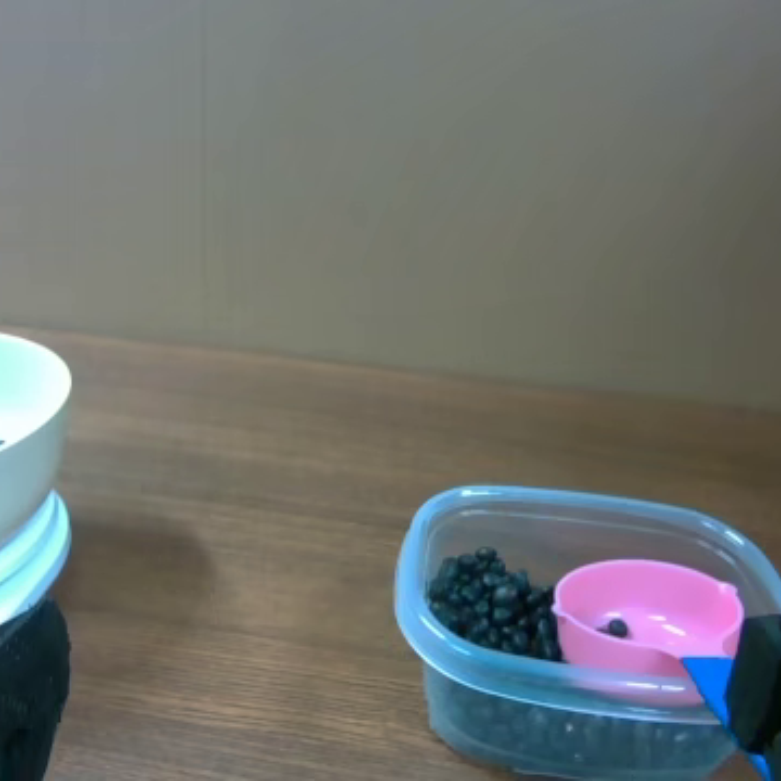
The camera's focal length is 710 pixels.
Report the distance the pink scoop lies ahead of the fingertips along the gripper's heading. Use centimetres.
~17.5 cm
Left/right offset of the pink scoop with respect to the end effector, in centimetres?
11.7 cm to the right
